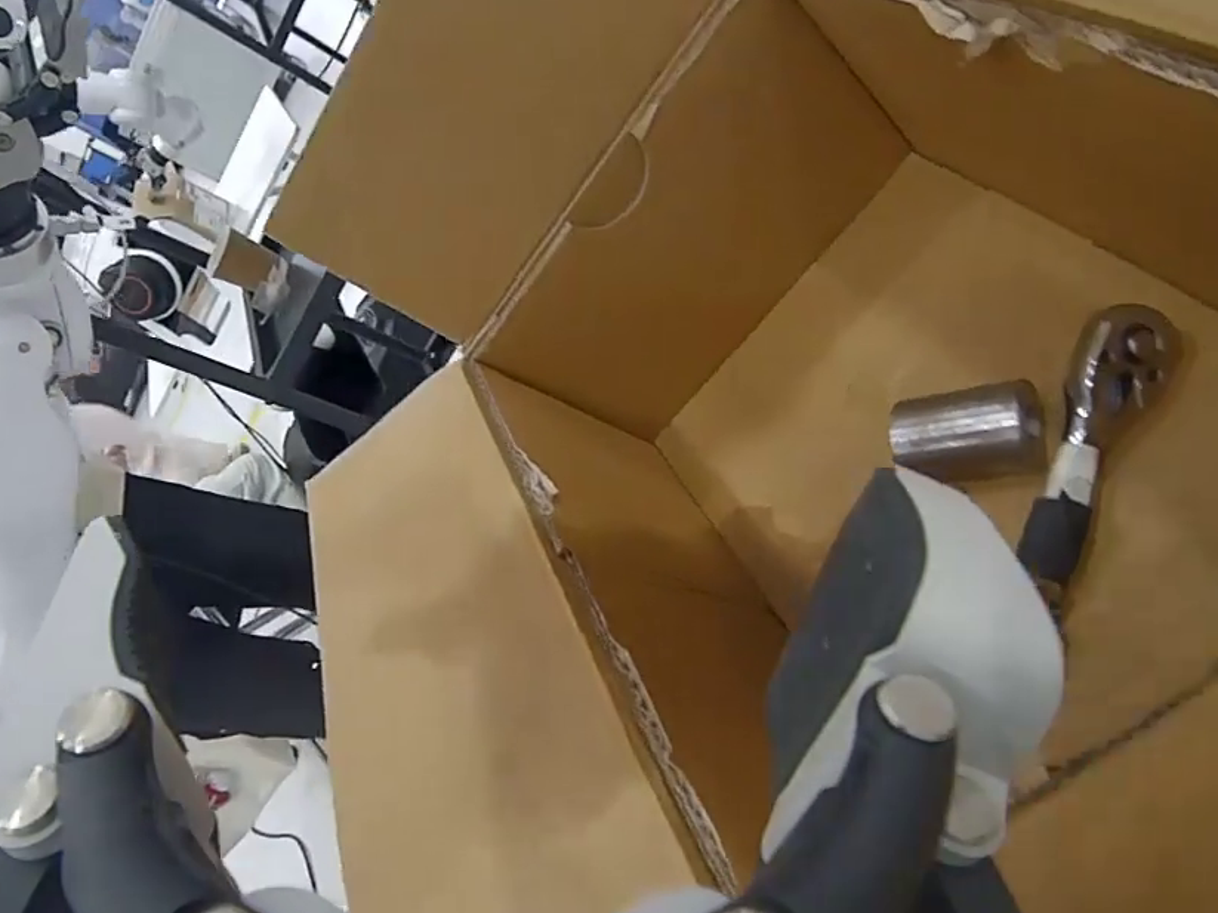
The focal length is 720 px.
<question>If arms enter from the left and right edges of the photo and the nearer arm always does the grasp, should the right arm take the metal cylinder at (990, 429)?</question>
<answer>yes</answer>
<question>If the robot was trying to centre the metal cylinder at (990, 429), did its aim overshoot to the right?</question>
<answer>no</answer>
